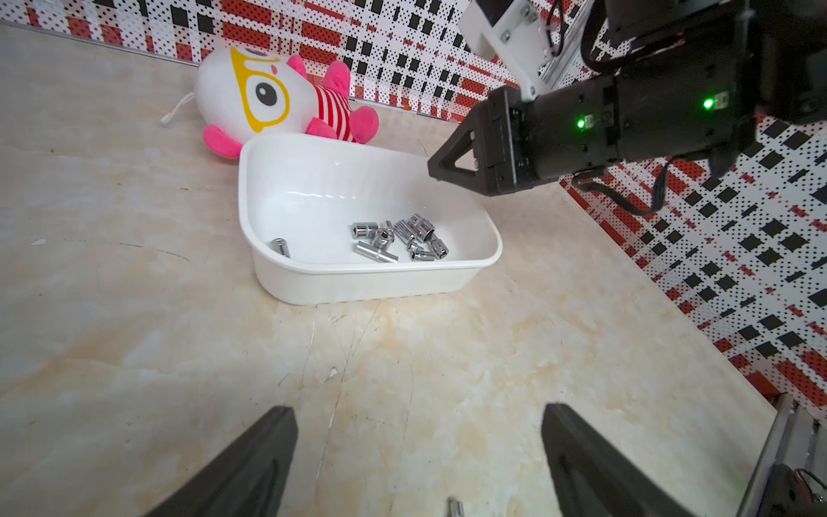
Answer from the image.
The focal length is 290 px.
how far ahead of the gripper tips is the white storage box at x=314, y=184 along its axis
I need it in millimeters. About 262 mm
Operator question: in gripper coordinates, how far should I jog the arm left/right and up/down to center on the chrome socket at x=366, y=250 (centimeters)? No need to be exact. Left: 5 cm, down: 5 cm
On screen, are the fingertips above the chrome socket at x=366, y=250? No
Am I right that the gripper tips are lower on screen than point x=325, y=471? No
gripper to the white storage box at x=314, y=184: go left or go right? Left
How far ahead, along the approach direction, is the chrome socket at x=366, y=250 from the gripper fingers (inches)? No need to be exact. About 8 in
